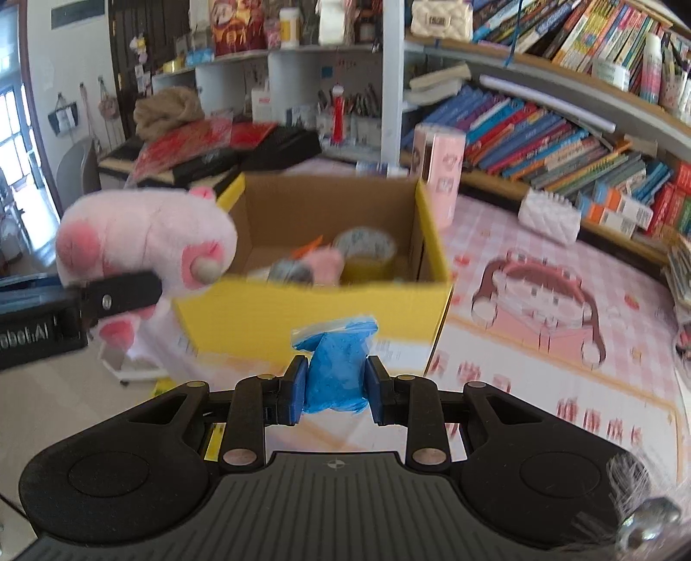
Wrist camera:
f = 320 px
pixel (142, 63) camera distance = 1378 millimetres
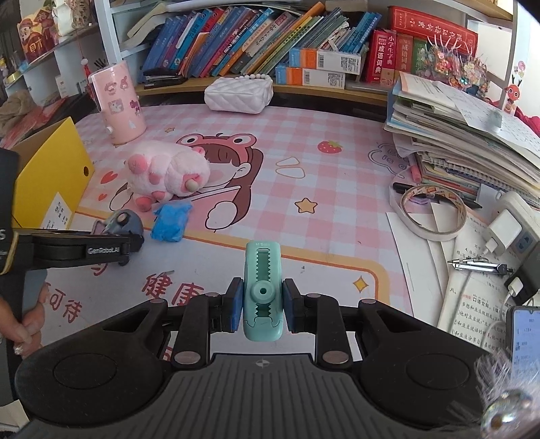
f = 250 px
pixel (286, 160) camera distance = 346 millimetres
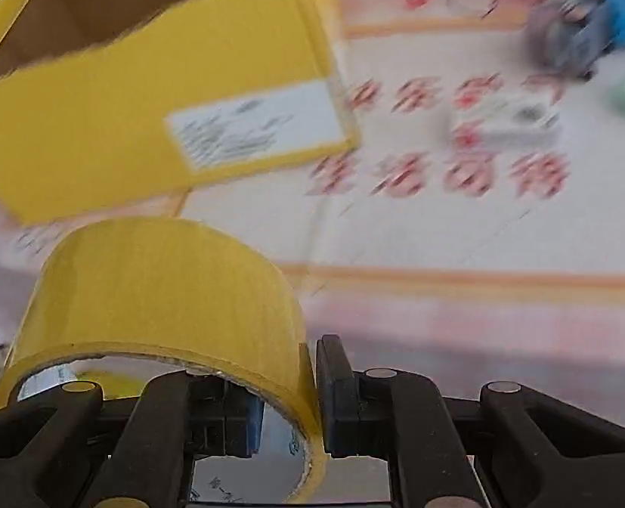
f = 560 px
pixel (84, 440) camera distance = 78 millimetres
